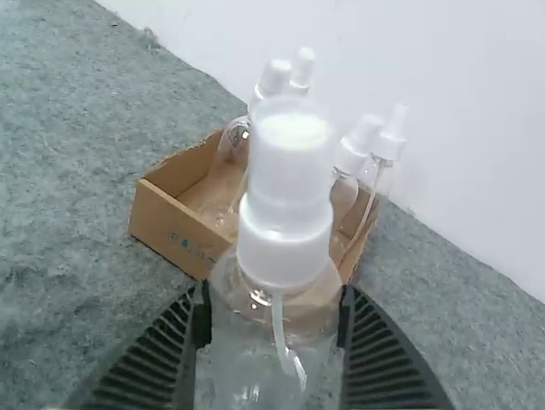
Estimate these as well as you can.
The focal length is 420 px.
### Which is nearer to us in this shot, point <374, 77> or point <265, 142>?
point <265, 142>

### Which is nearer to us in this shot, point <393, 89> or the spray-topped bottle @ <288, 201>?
the spray-topped bottle @ <288, 201>

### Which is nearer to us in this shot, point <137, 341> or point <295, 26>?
point <137, 341>

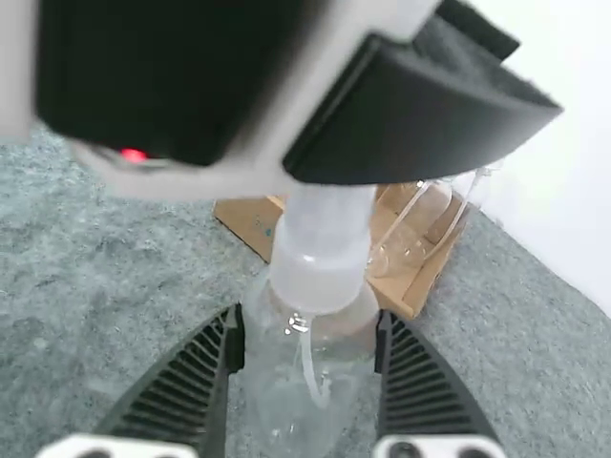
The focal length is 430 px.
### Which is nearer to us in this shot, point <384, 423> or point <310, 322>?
point <384, 423>

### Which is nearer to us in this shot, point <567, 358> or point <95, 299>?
point <95, 299>

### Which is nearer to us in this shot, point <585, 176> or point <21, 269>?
point <21, 269>

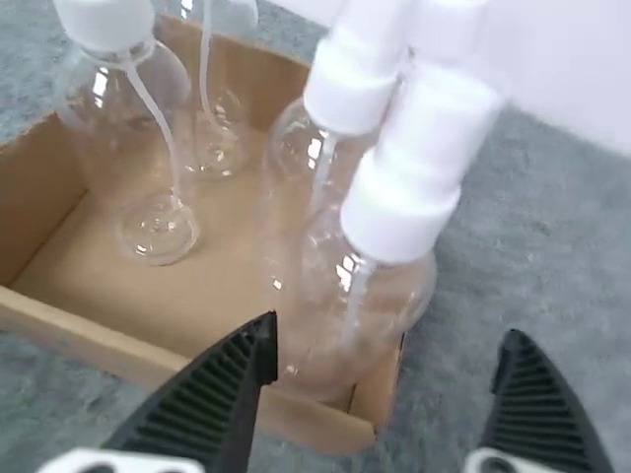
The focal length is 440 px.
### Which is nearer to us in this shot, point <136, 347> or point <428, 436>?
point <136, 347>

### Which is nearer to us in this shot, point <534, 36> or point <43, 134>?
point <43, 134>

